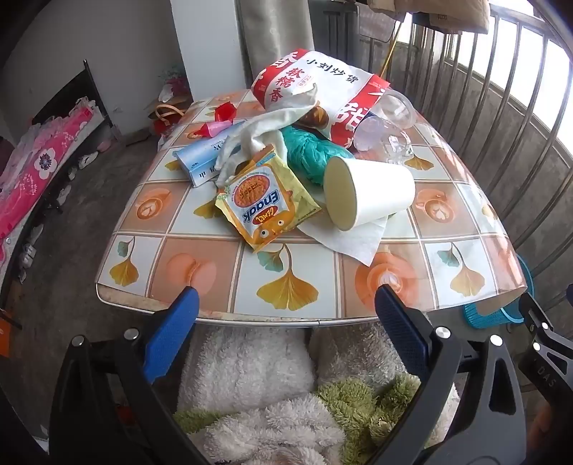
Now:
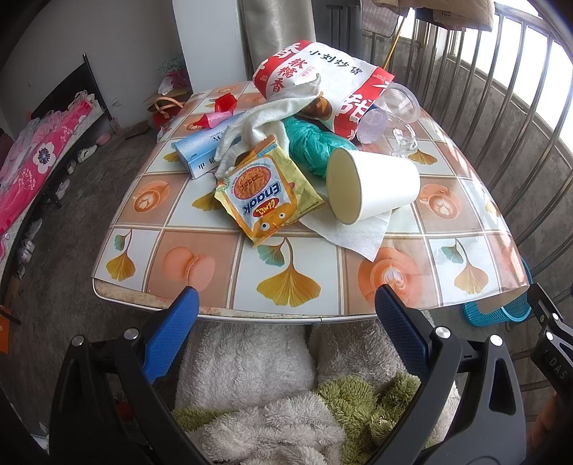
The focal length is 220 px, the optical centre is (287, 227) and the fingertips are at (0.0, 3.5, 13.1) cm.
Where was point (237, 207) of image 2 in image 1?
[237, 215]
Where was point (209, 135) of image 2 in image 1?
[210, 144]
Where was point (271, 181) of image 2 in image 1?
[270, 189]
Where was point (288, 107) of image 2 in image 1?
[286, 117]
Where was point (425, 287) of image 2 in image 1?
[421, 290]
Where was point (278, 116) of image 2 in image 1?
[276, 126]
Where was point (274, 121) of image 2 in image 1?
[273, 131]
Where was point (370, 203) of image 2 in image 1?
[367, 209]
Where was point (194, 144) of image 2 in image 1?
[195, 153]
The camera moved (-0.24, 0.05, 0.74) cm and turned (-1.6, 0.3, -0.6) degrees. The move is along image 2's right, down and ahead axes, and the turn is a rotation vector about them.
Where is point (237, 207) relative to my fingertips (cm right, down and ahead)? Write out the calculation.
In image 1: (237, 215)
Lens distortion: small
Without the rotation = (237, 215) rotated by (1.6, -0.3, 0.6) degrees = (236, 208)
Shift in x = 236 - 237 = -1 px, too small to triangulate
Depth ~ 22.3 cm
Right of the camera = (x - centre x) * depth / focal length = (237 - 287) * 22.3 / 220 = -5.1 cm
Down from the camera = (y - centre y) * depth / focal length = (207 - 227) * 22.3 / 220 = -2.0 cm
From the fingertips = (right, down, depth) - fingertips = (-5.1, -2.0, 22.3) - (0.0, 3.5, 13.1) = (-5.1, -5.5, 9.2) cm
Between the fingers? no
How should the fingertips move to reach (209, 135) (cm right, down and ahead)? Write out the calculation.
In image 1: (210, 144)
Lens distortion: too large to triangulate
Depth ~ 28.5 cm
Right of the camera ~ -11.2 cm
Down from the camera ~ -13.3 cm
From the fingertips = (right, down, depth) - fingertips = (-11.2, -13.3, 28.5) - (0.0, 3.5, 13.1) = (-11.2, -16.8, 15.4) cm
Between the fingers? no
